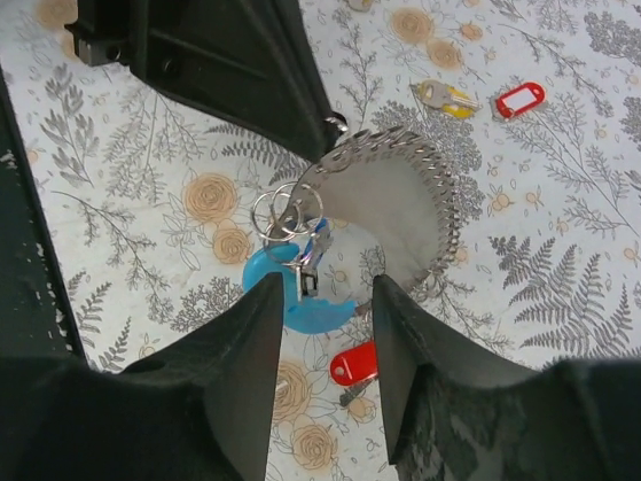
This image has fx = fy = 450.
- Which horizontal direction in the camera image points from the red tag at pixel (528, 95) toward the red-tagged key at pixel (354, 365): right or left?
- left
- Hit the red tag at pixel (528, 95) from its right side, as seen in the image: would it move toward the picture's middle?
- yes
